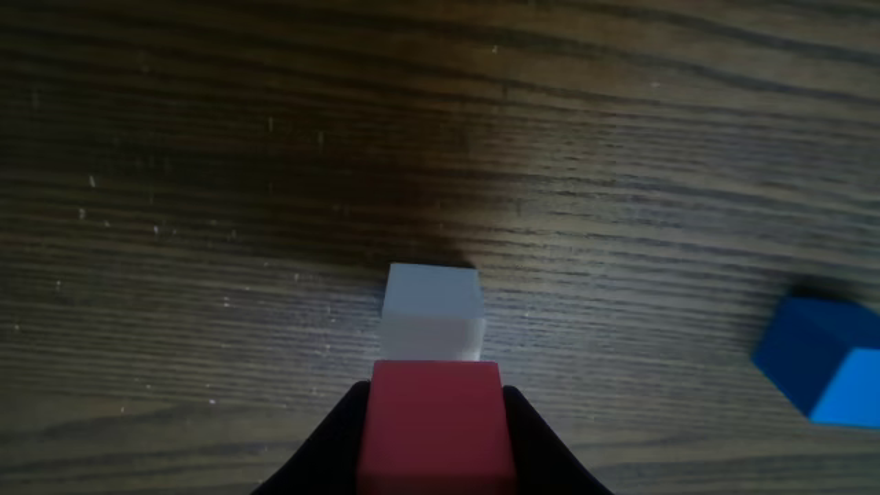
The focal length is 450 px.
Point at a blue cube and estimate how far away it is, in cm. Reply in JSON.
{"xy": [825, 360], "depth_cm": 12.0}
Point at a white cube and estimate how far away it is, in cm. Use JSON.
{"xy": [432, 311], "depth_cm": 11.0}
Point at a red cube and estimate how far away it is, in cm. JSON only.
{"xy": [436, 420], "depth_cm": 8.0}
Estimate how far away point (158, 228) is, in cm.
12.9
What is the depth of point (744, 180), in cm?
12.2
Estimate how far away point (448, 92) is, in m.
0.113
